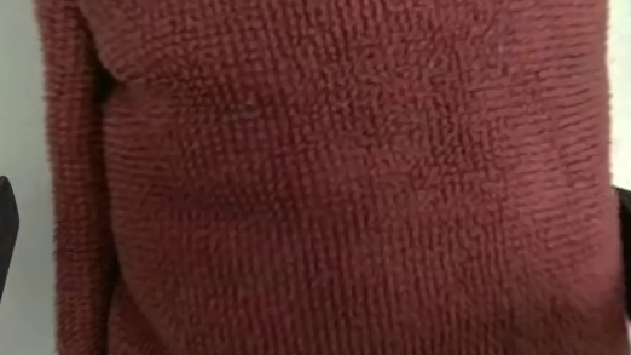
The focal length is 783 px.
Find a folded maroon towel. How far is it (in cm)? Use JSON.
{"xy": [342, 214], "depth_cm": 9.0}
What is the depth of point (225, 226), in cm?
9.2
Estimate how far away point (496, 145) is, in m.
0.090
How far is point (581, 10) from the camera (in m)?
0.096
